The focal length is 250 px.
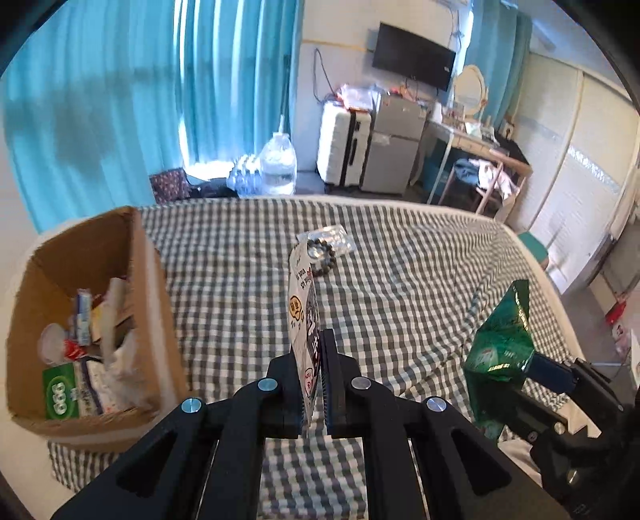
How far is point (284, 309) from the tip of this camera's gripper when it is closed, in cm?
23.3

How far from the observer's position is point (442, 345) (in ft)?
1.09

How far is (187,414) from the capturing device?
2.46 inches

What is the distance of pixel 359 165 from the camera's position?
164.2 cm

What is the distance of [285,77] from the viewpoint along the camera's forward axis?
143.9cm

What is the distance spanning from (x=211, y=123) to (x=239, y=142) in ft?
0.99

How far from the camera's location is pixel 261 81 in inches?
56.76

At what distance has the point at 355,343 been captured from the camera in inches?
12.97

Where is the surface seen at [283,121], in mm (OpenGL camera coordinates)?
(-216, 1223, -1703)

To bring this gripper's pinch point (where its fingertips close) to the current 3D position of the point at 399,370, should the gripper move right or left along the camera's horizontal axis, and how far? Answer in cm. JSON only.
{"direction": "right", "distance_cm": 12.4}

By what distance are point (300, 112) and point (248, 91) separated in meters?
0.46

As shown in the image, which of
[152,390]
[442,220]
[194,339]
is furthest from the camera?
[442,220]

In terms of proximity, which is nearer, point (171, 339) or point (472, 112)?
point (171, 339)

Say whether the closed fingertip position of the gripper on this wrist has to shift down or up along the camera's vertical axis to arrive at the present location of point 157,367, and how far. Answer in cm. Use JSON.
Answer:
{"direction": "down", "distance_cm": 4.6}

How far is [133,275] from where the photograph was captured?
0.641 feet

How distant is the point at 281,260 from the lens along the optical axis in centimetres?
41.7

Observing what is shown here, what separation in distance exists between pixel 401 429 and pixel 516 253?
0.70 metres

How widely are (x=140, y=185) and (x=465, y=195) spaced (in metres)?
2.35

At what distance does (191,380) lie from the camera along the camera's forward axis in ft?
0.87

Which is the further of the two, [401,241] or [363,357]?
[401,241]

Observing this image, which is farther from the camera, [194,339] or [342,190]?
[342,190]

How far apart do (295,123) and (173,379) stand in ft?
6.52

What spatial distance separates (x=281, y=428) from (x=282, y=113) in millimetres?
2094

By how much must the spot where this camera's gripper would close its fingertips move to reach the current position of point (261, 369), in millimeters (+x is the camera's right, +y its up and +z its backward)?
(-62, -89, -165)

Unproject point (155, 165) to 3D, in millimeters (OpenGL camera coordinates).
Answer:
(-1086, 752, -1356)

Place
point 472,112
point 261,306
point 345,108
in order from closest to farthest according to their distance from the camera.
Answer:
point 261,306, point 345,108, point 472,112

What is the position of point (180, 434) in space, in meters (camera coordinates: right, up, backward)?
(-0.038, -0.047, -0.053)
